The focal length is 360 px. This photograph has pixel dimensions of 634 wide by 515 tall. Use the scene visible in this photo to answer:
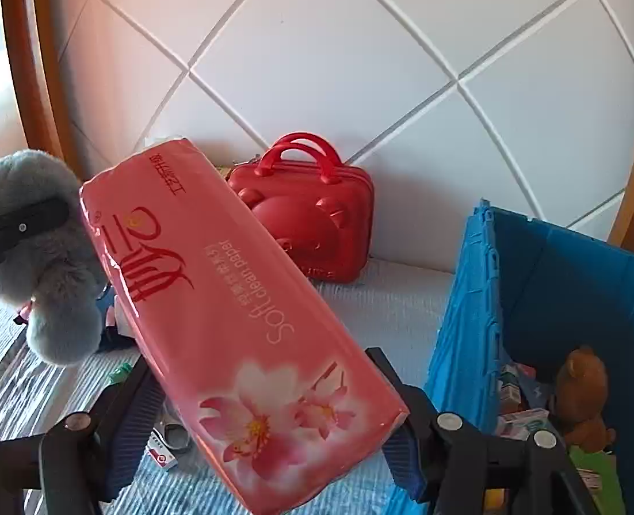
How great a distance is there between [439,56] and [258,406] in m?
0.718

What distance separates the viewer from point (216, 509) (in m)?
0.384

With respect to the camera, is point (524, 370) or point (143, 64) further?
point (143, 64)

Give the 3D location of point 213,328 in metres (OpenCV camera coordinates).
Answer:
(-0.027, 0.019, 0.090)

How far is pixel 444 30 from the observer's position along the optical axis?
0.558 meters

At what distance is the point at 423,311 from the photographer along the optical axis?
0.730 meters

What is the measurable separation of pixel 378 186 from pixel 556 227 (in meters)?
0.426

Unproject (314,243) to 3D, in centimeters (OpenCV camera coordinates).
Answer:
(-0.5, -2.8, 70.0)

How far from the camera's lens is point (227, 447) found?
0.075 meters

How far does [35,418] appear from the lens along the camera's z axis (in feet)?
1.427

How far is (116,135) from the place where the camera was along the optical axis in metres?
0.881

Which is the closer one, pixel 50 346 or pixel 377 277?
pixel 50 346

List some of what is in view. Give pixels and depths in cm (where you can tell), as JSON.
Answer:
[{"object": "blue crate", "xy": [607, 308]}, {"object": "red handbag", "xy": [308, 210], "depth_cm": 67.1}, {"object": "brown teddy bear", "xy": [584, 395]}, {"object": "pink tissue pack", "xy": [227, 325], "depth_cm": 9.2}]

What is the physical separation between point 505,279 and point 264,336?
524 mm

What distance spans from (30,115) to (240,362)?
116.9cm

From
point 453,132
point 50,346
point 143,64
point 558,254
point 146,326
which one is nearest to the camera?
point 146,326

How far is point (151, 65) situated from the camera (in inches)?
28.85

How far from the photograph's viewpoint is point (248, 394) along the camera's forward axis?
0.083 m
